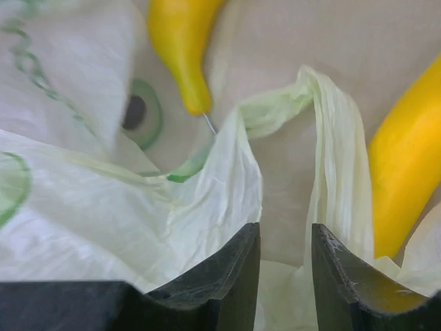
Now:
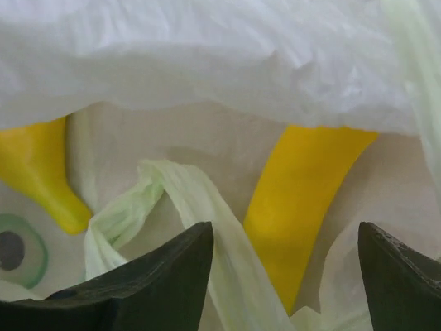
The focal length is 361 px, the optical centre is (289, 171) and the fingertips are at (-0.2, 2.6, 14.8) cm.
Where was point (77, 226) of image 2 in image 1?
[198, 107]
